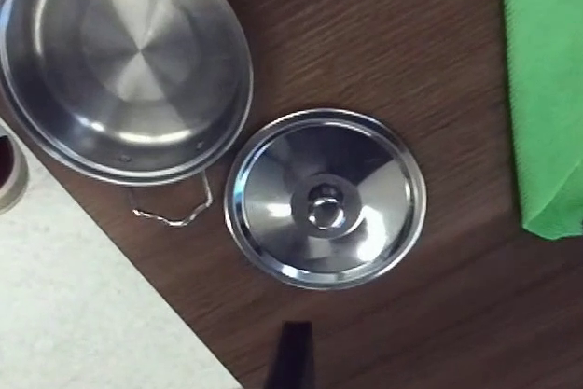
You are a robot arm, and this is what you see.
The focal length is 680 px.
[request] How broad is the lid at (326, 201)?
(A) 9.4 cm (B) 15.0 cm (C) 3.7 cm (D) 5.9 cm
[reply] (A) 9.4 cm
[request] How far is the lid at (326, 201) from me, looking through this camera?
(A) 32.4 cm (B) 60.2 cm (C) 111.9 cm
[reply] (A) 32.4 cm
